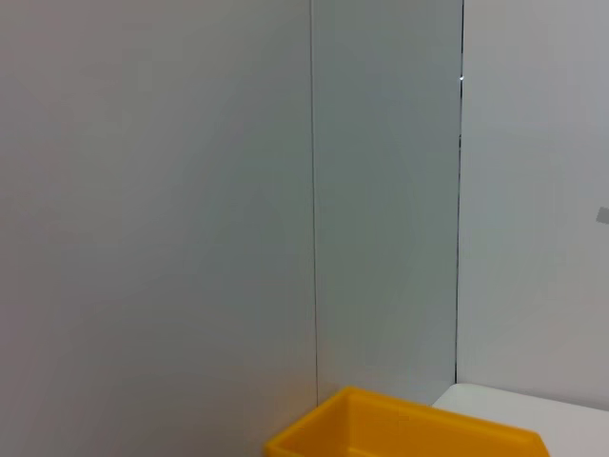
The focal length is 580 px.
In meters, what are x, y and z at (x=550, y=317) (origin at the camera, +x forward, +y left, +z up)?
(0.823, -0.355, -0.122)

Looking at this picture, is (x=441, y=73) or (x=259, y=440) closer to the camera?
(x=259, y=440)

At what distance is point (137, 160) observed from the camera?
0.343 m

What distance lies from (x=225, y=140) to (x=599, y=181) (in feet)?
1.868

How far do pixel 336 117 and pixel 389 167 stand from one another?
5.13 inches

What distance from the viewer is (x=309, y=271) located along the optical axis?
1.696 feet

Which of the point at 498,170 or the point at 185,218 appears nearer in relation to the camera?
the point at 185,218

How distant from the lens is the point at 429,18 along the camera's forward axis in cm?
69.4

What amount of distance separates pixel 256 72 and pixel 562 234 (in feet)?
1.802

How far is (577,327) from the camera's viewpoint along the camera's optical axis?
0.809 m

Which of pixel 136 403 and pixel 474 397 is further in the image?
pixel 474 397

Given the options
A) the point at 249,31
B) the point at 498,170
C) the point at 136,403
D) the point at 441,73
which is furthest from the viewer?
the point at 498,170

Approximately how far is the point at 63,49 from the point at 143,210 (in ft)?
0.325

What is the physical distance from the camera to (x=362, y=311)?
2.013 ft

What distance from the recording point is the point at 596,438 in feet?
2.359

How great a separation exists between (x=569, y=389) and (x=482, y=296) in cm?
17.2

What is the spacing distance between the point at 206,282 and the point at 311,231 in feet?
0.456

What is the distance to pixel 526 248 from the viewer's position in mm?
821

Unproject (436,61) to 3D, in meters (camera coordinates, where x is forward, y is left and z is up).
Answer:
(0.727, -0.172, 0.211)

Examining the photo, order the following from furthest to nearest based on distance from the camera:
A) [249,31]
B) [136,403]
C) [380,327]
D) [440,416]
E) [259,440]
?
[380,327] → [440,416] → [259,440] → [249,31] → [136,403]

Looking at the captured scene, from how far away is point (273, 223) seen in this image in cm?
46.4

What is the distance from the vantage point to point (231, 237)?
0.422m

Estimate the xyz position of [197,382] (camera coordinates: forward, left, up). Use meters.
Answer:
(0.404, 0.070, -0.105)
